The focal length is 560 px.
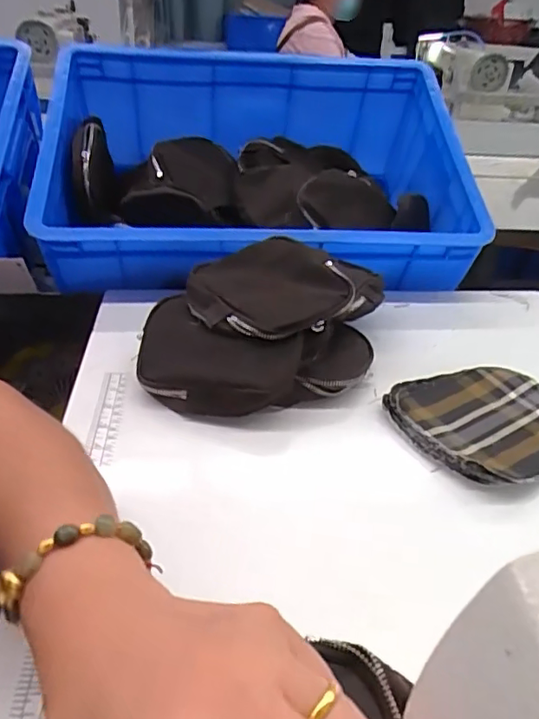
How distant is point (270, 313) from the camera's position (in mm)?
476

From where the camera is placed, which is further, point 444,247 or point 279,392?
point 444,247

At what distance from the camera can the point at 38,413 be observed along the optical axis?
36.3cm

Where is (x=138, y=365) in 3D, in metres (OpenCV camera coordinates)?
(-0.111, 0.005, 0.475)

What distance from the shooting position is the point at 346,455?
0.451 metres

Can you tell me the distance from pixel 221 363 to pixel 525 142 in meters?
1.186

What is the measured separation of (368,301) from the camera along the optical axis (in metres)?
0.539

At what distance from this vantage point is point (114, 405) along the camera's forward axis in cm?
47.5

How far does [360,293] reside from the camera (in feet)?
1.804

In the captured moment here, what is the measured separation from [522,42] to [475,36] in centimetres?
17.7

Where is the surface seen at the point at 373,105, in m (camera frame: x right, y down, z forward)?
(0.152, -0.373, 0.824)

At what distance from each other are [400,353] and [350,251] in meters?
0.146

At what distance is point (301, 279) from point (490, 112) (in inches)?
40.50

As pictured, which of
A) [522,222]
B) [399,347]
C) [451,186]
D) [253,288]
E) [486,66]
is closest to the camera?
[253,288]

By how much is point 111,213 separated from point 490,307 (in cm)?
45.3

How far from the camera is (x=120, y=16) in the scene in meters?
1.432

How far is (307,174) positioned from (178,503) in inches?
18.93

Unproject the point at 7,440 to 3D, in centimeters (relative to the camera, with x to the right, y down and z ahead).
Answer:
(-15.4, 4.8, 33.0)

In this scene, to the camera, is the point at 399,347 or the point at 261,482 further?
the point at 399,347

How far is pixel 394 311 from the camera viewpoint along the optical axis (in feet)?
2.097

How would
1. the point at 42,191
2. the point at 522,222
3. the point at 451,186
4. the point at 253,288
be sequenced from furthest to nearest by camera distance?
the point at 522,222, the point at 451,186, the point at 42,191, the point at 253,288

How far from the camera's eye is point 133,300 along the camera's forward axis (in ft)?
2.063

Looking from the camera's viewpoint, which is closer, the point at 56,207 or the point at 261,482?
the point at 261,482
